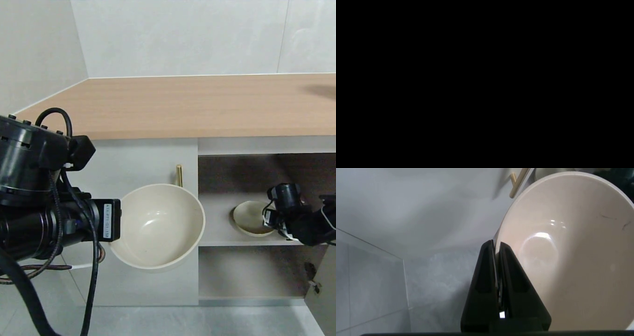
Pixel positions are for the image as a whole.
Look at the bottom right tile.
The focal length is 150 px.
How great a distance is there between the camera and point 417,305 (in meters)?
0.728

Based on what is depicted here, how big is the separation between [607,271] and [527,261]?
0.286 ft

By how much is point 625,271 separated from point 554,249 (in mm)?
72

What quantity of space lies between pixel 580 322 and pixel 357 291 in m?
0.494

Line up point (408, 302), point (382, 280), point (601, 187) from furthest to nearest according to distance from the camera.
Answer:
point (408, 302) > point (382, 280) > point (601, 187)

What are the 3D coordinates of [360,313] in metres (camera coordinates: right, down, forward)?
(-0.329, 0.157, 0.398)

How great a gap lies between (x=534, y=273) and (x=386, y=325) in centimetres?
56.4

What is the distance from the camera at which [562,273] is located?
0.189m

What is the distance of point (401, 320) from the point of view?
62.8 centimetres

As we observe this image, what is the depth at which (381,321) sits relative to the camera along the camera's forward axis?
0.484 meters

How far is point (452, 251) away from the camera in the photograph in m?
0.773

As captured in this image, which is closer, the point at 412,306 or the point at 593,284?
the point at 593,284

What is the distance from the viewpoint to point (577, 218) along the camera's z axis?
172 millimetres

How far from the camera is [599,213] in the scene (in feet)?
0.526

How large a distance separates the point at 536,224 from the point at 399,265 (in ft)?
2.197

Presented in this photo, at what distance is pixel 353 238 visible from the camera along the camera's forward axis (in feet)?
1.186

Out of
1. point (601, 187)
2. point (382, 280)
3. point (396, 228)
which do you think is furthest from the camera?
point (382, 280)

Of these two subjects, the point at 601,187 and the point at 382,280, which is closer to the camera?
the point at 601,187

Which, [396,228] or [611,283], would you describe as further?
[396,228]

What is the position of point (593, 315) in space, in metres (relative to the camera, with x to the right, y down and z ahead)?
(0.114, 0.065, 0.159)

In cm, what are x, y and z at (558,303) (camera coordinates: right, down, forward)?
(8.7, 5.9, 17.9)

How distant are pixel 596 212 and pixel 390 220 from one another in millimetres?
365

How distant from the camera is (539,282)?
18.6cm
